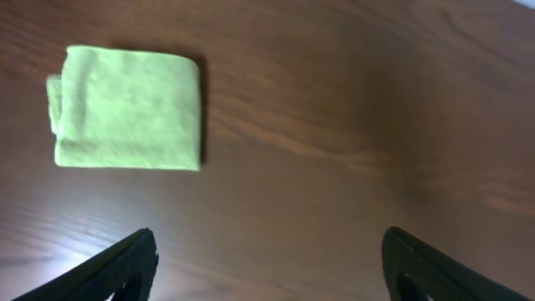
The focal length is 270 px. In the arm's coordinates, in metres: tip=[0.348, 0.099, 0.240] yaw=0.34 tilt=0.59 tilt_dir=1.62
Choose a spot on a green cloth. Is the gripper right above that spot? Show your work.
Green cloth: at (125, 93)
Spot straight below the gripper: (228, 203)
Offset right in the picture ≈ -0.112 m
Offset up in the picture ≈ 0.118 m
Picture right, in the arm's axes = (cos(yaw), sin(yaw)) = (cos(0.34), sin(0.34)) = (0.943, 0.333)
Picture up, in the arm's axes = (-sin(yaw), cos(yaw)) = (-0.333, 0.943)
Move = offset right * picture right + offset up * picture up = -0.112 * (0.943, 0.333) + 0.118 * (-0.333, 0.943) = (-0.145, 0.074) m
Target = tip + move = (0.348, 0.099) + (-0.145, 0.074) = (0.203, 0.173) m
Length of the move = sqrt((-0.145)^2 + 0.074^2) = 0.163 m
Lined up (within 0.02 m)? 0.163 >= 0.02, so no
